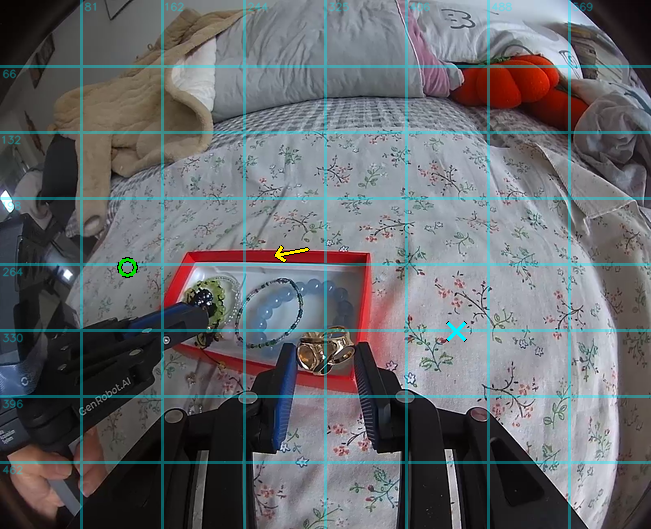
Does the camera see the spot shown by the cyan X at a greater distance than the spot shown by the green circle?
no
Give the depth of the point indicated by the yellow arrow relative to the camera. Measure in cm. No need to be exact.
20
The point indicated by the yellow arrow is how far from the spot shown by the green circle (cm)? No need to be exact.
33
